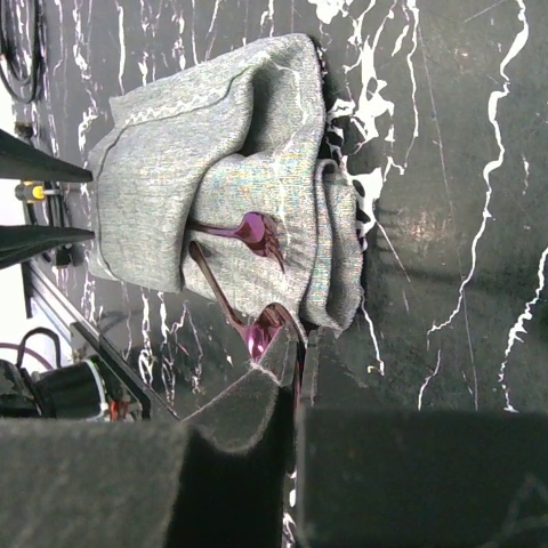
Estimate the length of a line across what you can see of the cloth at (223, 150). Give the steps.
Actual size ≈ 13.4 cm
Endpoints: (223, 54), (225, 293)
Size in the image = √((225 - 223)² + (293 - 54)²) = 239 px
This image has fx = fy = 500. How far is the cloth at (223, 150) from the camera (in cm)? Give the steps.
Depth = focal length × actual size / size in the image = 500 × 13.4 / 239 = 28.0 cm
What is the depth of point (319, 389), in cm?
9.3
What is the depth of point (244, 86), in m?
0.24
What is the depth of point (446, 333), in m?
0.21
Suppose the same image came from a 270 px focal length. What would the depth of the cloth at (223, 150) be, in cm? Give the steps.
Depth = focal length × actual size / size in the image = 270 × 13.4 / 239 = 15.1 cm
